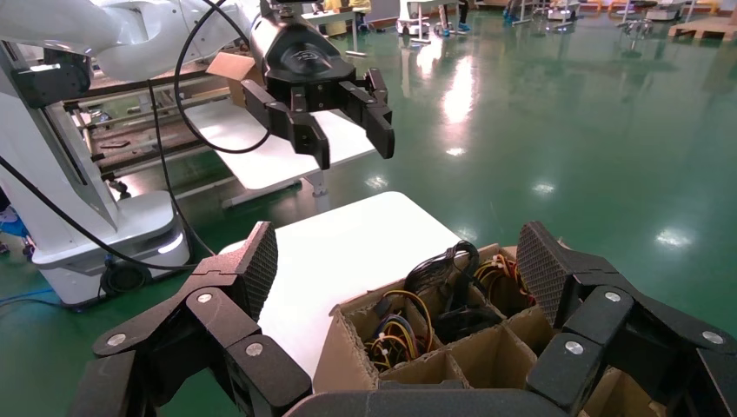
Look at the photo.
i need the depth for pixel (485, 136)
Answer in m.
approx. 2.70 m

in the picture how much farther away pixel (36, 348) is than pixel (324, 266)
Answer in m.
approx. 0.49 m

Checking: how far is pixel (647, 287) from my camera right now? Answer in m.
approx. 1.48 m

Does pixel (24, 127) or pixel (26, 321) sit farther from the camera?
pixel (26, 321)

